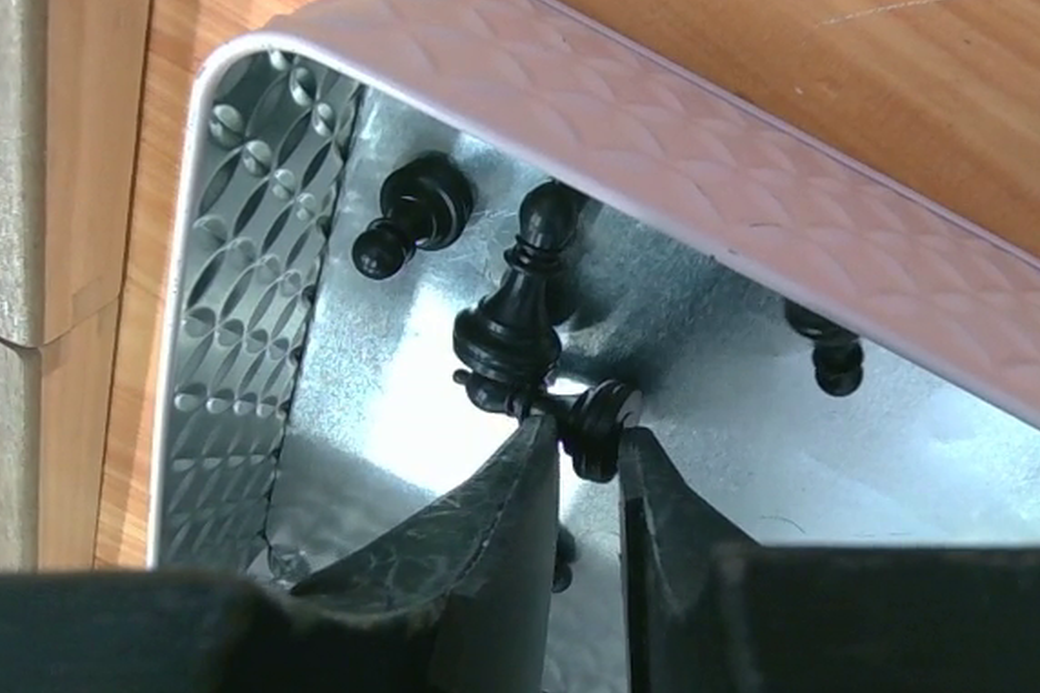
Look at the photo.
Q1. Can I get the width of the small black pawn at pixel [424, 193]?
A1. Around 1.4 cm across.

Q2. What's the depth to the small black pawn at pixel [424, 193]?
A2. Looks like 13.1 cm.

